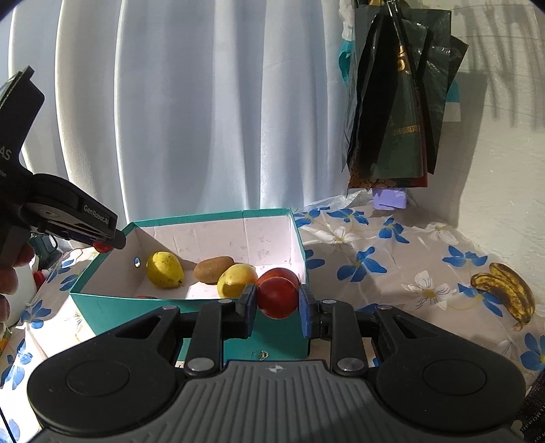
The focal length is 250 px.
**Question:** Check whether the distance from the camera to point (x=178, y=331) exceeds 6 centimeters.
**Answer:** Yes.

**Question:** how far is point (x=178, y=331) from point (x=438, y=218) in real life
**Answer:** Approx. 64.9 centimeters.

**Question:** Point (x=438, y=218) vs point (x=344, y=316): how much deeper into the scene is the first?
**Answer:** Approx. 46.6 centimeters.

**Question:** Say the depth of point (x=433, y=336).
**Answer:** Approx. 6.4 centimeters.

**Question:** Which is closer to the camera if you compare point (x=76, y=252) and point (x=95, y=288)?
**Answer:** Point (x=95, y=288).

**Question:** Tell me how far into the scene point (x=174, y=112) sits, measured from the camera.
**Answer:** Approx. 48.9 centimeters.

